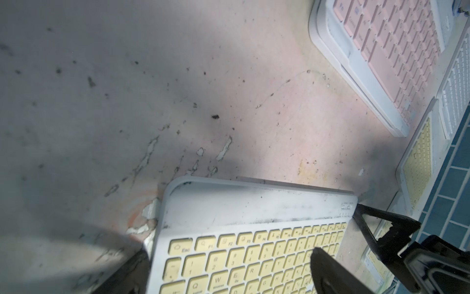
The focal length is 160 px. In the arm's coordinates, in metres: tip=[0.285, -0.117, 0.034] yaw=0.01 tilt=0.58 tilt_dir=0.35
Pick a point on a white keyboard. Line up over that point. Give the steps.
White keyboard: pixel (239, 233)
Spot straight below the gripper: (215, 229)
Offset right in the image ≈ 0.018 m
Offset up in the image ≈ -0.010 m
Image right, in the arm's axes = (cos(yaw), sin(yaw)) = (cos(0.01), sin(0.01)) = (1.000, 0.010)
Image up, in the arm's axes = (-sin(yaw), cos(yaw)) = (-0.010, 1.000)
Move = offset right × image right + offset up × image up = 0.018 × (1.000, 0.010) + (-0.010) × (-0.010, 1.000) = (0.018, -0.010) m
New position = tip + move = (0.285, -0.117) + (0.018, -0.010) = (0.303, -0.127) m
Length of the move = √(0.018² + (-0.010)²) = 0.021 m
Lined up before moving (within 0.02 m)? 0.021 ≥ 0.02, so no
